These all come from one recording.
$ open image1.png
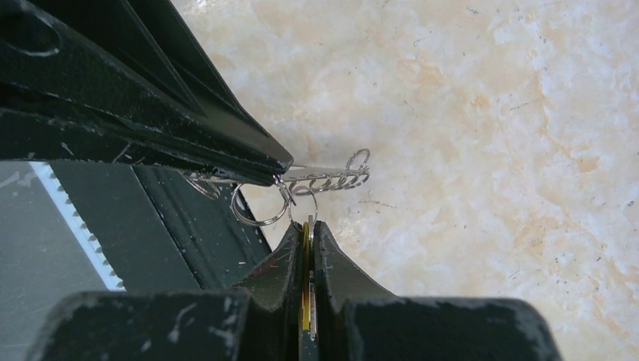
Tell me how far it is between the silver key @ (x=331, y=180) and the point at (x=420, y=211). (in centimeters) 7.9
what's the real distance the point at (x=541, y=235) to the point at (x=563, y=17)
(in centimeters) 18.2
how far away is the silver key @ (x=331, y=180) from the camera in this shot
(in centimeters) 26.6
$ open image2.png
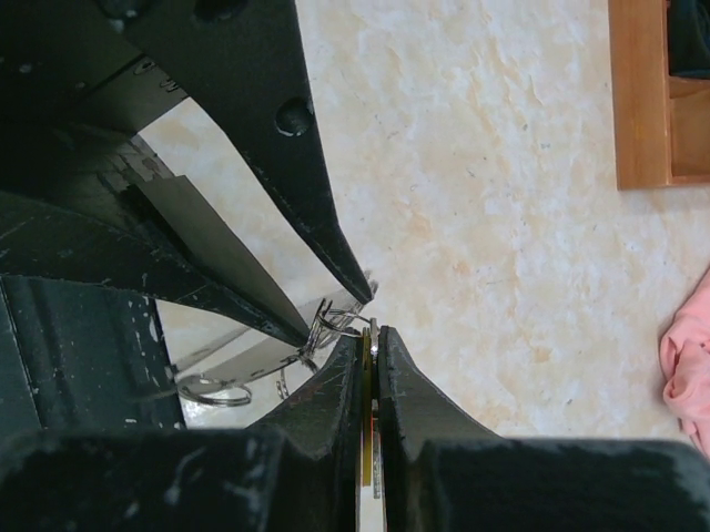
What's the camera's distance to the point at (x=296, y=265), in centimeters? 30.5
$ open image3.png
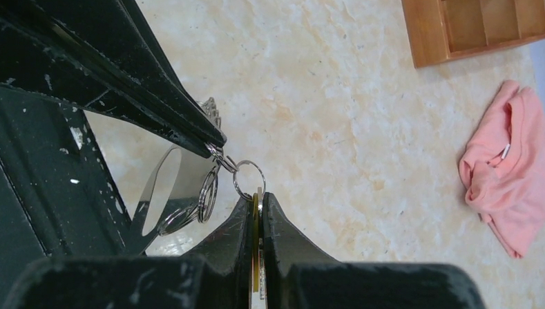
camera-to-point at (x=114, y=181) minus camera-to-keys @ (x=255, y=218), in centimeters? 14.3
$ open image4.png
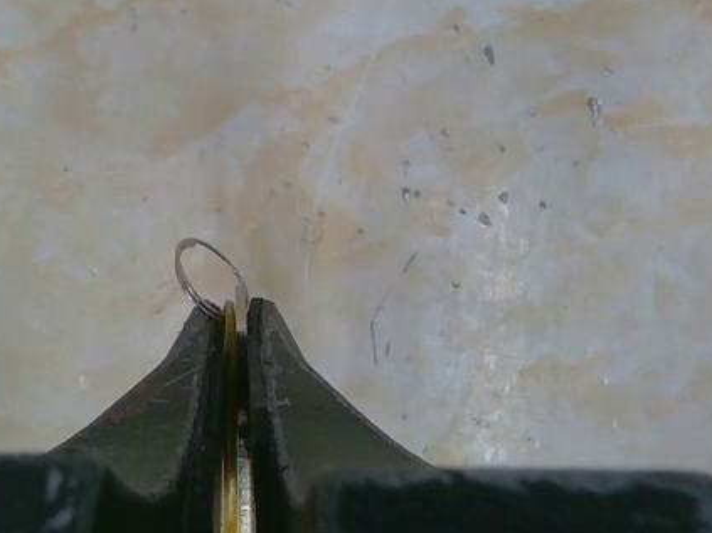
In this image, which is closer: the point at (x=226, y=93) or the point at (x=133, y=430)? point at (x=133, y=430)
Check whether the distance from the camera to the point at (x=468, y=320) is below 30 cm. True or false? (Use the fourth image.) true
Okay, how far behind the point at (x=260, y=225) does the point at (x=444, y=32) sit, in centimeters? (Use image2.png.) 5.0
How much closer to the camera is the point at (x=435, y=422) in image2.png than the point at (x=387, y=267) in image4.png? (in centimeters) 11.8
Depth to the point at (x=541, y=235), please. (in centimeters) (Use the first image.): 28.5
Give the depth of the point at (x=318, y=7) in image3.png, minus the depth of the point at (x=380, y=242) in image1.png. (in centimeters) 7.0
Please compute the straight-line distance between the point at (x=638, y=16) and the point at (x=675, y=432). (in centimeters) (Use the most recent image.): 10.7
